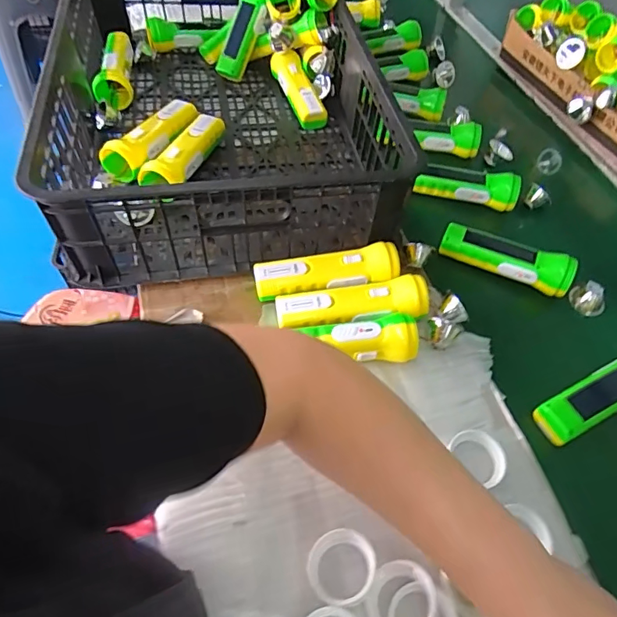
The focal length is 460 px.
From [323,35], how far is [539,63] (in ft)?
1.176

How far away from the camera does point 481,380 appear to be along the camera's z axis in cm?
47.3

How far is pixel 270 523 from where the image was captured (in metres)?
0.393

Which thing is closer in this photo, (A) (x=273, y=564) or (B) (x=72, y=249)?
(A) (x=273, y=564)

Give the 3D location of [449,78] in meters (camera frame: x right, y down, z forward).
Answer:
(0.242, -0.393, 0.769)

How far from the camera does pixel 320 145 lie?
0.671 metres

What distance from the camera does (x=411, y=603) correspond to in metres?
0.370

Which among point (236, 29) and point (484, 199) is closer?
point (484, 199)

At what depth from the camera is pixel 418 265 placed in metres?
0.548

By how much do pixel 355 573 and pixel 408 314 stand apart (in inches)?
9.55

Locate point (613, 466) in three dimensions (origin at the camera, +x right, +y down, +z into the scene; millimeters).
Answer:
(469, 242, 682)

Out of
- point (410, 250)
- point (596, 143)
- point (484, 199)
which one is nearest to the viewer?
point (410, 250)

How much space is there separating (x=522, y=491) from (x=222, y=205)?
0.386 meters

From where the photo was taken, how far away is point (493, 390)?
0.470 m

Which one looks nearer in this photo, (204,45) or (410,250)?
(410,250)

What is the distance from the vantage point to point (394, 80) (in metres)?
0.756

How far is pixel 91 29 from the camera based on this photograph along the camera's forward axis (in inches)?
24.89

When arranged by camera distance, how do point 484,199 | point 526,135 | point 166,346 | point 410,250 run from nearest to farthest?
point 166,346 < point 410,250 < point 484,199 < point 526,135

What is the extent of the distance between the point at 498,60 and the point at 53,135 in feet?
2.406

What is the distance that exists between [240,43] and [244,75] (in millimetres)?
54

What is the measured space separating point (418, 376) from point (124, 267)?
0.340m

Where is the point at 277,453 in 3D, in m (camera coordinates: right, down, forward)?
(-0.027, 0.132, 0.426)

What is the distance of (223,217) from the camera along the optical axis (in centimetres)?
46.6
